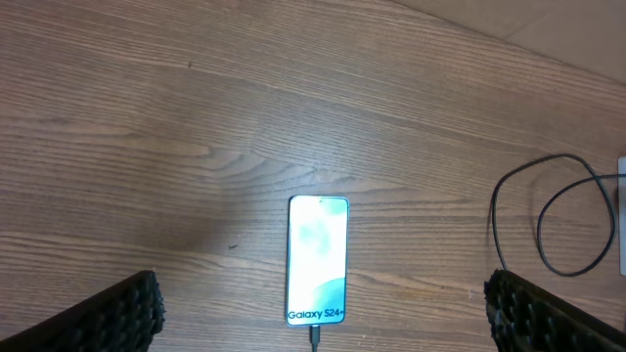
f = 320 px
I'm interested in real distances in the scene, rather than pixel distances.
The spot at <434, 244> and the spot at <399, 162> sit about 12.7 centimetres from each other.
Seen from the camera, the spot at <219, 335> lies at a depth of 36.6 centimetres.
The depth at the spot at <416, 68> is 44.9 centimetres.
